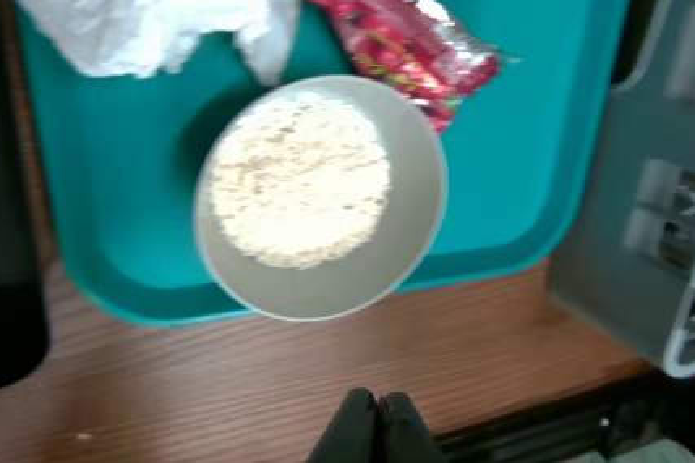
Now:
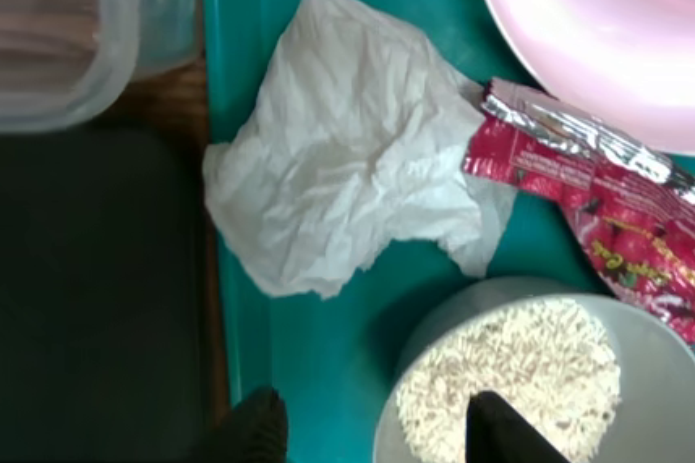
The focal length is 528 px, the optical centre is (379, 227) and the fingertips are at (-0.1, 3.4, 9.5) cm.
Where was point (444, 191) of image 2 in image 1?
out of view
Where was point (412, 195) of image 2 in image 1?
out of view
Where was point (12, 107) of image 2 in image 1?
out of view
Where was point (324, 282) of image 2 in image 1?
[138, 66]
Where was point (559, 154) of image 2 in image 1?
out of view
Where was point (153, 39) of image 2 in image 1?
out of view
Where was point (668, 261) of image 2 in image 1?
[415, 70]
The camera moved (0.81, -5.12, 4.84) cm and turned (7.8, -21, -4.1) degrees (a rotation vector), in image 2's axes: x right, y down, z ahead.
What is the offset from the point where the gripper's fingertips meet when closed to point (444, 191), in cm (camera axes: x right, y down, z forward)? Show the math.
Same point in image 1: out of view, so can't triangulate
Estimated depth ~ 16.3 cm
Right of the camera = (x - centre x) * depth / focal length = (444 - 379) * 16.3 / 528 = 2.0 cm
Down from the camera = (y - centre y) * depth / focal length = (191 - 227) * 16.3 / 528 = -1.1 cm
Offset = (right, down, depth) - fingertips = (2.0, -1.1, 16.3) - (-0.1, 3.4, 9.5) = (2.1, -4.5, 6.8) cm
Between the fingers? no
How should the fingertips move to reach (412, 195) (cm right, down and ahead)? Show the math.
Same point in image 1: out of view, so can't triangulate
Estimated depth ~ 16.1 cm
Right of the camera = (x - centre x) * depth / focal length = (412 - 379) * 16.1 / 528 = 1.0 cm
Down from the camera = (y - centre y) * depth / focal length = (195 - 227) * 16.1 / 528 = -1.0 cm
Offset = (right, down, depth) - fingertips = (1.0, -1.0, 16.1) - (-0.1, 3.4, 9.5) = (1.1, -4.4, 6.6) cm
Between the fingers? no
